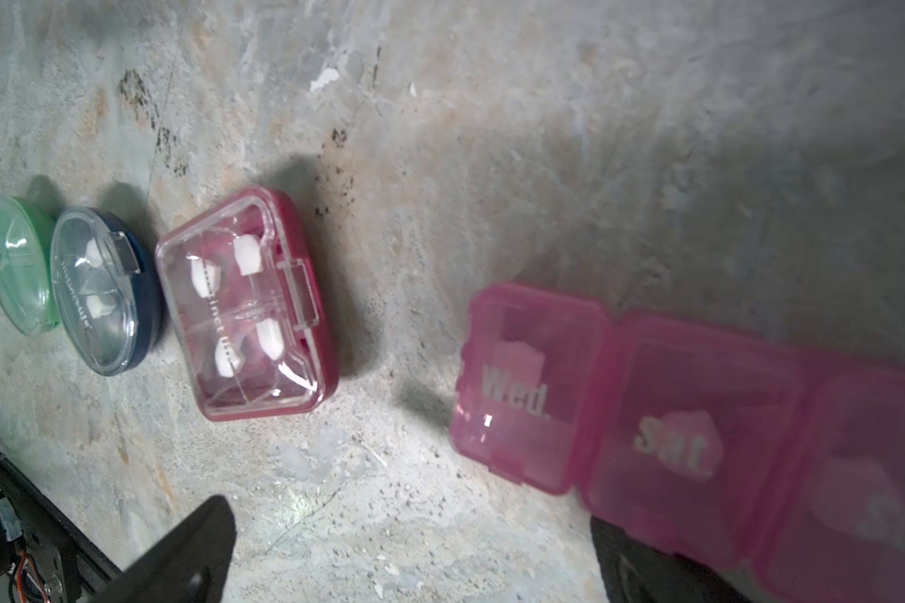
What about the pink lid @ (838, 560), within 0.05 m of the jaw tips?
No

